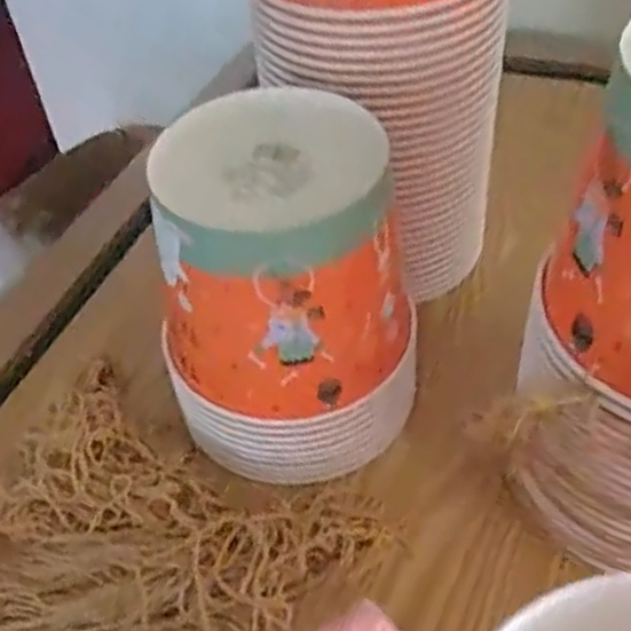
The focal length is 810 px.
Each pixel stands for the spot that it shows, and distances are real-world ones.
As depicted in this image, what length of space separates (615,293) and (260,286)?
0.17 meters

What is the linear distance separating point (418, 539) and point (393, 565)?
0.074 feet

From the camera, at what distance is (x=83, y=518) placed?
471 mm

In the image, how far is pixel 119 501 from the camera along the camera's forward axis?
474mm

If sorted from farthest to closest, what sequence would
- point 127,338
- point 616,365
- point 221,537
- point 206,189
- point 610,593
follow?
1. point 127,338
2. point 221,537
3. point 206,189
4. point 616,365
5. point 610,593

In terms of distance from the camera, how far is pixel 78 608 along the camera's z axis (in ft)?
1.48

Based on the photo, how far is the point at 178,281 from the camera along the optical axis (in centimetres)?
43.4

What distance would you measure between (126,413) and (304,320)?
18.1 cm

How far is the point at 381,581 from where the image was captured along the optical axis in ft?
1.54

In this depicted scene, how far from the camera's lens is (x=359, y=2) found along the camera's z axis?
452 mm

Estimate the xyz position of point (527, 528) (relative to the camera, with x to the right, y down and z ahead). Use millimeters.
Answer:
(127, 128, 486)

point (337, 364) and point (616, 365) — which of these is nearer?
point (616, 365)

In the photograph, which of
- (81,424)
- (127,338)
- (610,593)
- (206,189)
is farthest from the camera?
(127,338)

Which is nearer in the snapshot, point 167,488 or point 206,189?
point 206,189

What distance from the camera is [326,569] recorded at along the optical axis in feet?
1.51

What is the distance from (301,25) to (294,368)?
0.20m

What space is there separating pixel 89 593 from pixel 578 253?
1.054 ft

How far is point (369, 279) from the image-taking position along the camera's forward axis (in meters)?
0.43

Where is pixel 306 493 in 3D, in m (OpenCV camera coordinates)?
(-0.006, 0.111, 0.505)

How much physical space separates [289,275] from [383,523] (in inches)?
7.01

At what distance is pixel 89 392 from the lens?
535 millimetres

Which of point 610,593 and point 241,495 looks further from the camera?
point 241,495

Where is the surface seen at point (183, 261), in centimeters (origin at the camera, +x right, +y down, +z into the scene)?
(-6.9, -2.8, 41.8)
